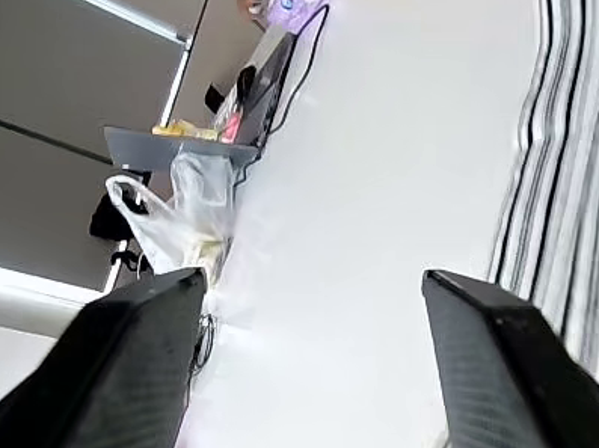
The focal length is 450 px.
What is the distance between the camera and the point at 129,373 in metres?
0.067

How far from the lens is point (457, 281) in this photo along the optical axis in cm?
8.6

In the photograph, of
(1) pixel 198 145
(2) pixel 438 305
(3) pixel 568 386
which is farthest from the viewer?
(1) pixel 198 145

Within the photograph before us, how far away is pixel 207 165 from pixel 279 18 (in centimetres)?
29.1

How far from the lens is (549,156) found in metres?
0.210

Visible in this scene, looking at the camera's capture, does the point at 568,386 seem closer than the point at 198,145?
Yes

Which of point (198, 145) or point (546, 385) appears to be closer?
point (546, 385)

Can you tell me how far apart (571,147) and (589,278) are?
6.4 centimetres

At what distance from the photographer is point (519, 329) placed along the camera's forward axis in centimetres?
6.5

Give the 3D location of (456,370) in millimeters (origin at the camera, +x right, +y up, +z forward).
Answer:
(29, -27, 81)

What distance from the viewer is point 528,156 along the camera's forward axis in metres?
0.224

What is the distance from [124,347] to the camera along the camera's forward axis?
67 mm

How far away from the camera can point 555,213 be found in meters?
0.196

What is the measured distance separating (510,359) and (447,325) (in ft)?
0.084

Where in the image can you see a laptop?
[248,103]

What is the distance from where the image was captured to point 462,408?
0.252 feet

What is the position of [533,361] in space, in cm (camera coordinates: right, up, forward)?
(3.2, -1.9, 6.0)

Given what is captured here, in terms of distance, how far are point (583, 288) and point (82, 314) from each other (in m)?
0.173
